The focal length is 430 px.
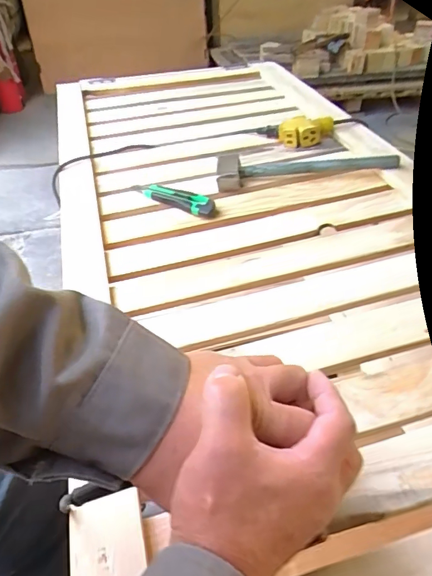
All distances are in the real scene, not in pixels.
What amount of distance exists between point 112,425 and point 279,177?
2.112ft

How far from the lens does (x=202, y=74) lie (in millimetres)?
1336

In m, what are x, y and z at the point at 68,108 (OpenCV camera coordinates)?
(-0.387, -0.470, 1.141)

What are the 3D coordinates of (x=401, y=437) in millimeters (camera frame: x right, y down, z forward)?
(177, 143, 415)

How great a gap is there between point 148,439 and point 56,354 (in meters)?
0.071

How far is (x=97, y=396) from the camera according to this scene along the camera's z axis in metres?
0.243

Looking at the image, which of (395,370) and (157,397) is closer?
(157,397)

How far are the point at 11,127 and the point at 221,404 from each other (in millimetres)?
2763

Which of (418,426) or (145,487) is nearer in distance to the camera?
(145,487)

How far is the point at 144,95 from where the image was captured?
117.5 cm

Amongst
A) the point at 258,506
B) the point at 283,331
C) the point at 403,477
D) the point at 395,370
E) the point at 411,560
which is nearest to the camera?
the point at 258,506

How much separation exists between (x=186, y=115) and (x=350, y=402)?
887mm

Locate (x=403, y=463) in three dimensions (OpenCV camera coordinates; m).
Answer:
(0.171, 0.160, 0.395)

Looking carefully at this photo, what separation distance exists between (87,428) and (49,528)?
0.977 feet

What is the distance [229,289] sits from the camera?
58.8 cm

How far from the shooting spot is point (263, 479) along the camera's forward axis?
223 millimetres

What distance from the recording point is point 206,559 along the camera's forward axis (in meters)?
0.206

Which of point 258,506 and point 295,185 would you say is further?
point 295,185

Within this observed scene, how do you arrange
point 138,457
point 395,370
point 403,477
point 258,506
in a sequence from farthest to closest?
point 395,370, point 403,477, point 138,457, point 258,506

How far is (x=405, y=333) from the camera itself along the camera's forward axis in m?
0.510

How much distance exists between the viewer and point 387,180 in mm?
785

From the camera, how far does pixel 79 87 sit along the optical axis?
1145 mm
